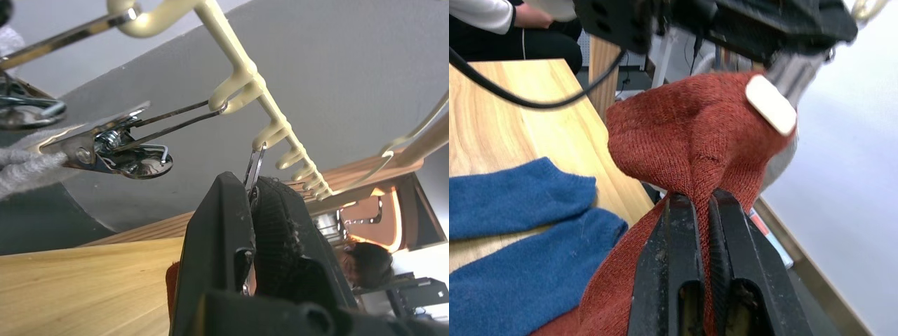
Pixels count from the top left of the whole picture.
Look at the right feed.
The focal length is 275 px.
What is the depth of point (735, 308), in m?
0.061
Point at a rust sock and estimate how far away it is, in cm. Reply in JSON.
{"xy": [695, 146], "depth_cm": 9.5}
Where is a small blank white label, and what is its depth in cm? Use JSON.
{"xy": [771, 104], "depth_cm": 10.4}
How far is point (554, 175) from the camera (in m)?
0.308
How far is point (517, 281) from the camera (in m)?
0.226
